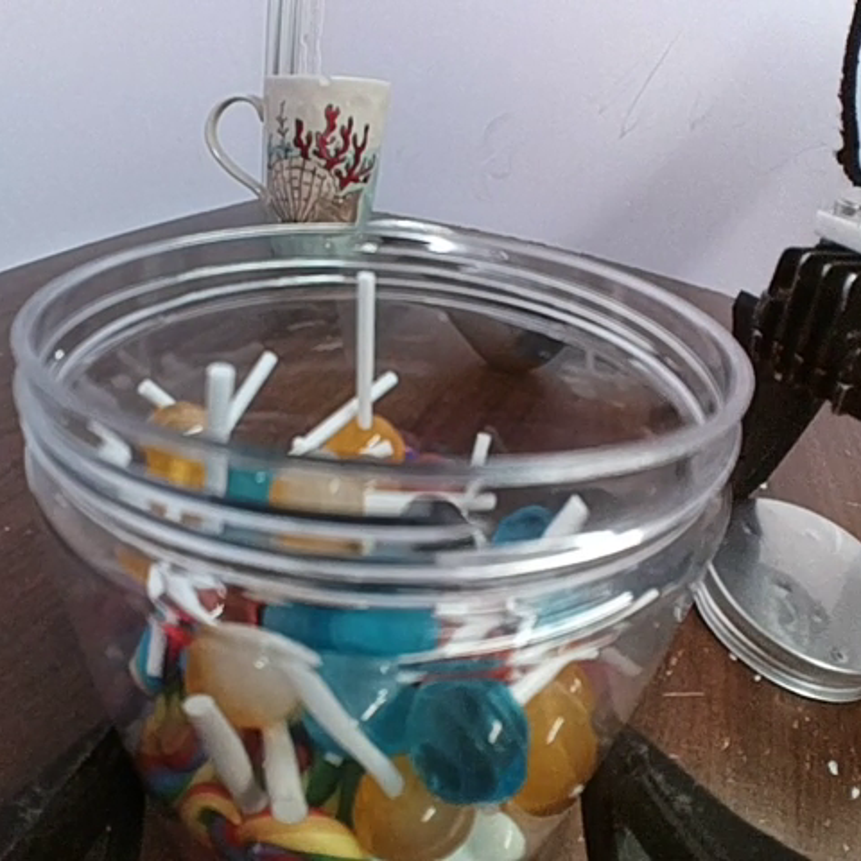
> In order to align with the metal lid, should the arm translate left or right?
Right
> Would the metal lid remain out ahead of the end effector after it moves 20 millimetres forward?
Yes
